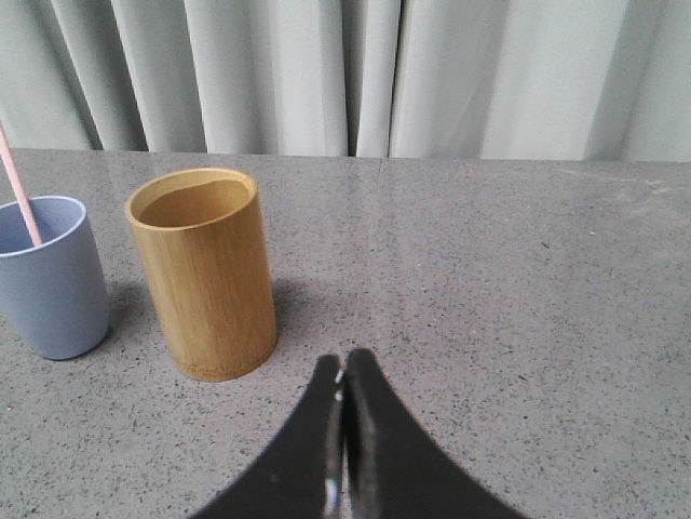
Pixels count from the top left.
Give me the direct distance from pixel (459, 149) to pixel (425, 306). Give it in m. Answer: 0.318m.
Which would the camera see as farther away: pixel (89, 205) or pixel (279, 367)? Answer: Pixel (89, 205).
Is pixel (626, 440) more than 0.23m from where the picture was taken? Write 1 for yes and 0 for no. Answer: 1
